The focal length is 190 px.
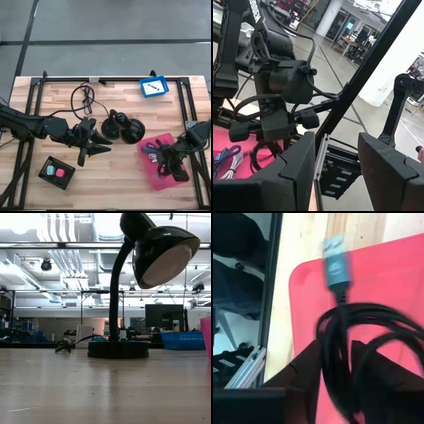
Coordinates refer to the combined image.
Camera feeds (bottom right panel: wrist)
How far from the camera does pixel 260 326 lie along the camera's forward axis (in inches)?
11.70

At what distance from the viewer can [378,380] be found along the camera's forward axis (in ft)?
0.227

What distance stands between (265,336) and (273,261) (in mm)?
113

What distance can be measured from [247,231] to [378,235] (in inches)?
28.95

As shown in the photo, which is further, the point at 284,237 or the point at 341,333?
the point at 284,237

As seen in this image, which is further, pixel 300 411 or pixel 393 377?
pixel 393 377

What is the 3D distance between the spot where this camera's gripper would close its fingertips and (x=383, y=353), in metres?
0.113

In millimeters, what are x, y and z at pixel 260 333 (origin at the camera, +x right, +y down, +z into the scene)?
(-89, 24, 297)

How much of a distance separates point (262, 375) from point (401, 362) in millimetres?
200

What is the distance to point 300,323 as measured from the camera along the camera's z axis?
0.206 metres

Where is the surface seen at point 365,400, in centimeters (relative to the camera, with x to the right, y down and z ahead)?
(2.1, 3.6, 8.3)

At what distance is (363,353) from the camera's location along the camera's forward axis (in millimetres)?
87

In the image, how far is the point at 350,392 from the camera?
0.321 ft

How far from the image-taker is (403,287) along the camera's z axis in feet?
0.629

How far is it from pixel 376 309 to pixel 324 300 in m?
0.124

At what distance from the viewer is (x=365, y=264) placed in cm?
19.0

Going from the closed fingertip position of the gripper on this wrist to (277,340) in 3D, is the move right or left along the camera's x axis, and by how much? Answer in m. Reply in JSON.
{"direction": "left", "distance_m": 0.073}

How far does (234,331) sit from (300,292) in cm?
132.4

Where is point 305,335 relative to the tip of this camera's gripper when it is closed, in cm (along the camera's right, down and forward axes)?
(-2.7, 0.2, 11.3)

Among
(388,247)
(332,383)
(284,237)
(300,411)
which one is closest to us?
(300,411)

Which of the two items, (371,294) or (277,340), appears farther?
(277,340)

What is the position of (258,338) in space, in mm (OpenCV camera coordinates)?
(-93, 31, 300)

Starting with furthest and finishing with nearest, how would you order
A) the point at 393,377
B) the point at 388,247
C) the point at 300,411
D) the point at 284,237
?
the point at 284,237 > the point at 388,247 > the point at 393,377 > the point at 300,411

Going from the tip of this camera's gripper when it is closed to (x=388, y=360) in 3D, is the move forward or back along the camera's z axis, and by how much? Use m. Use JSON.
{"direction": "back", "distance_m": 0.031}

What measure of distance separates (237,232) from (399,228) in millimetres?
722

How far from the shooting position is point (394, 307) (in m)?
0.197

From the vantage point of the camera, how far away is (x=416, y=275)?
185 mm
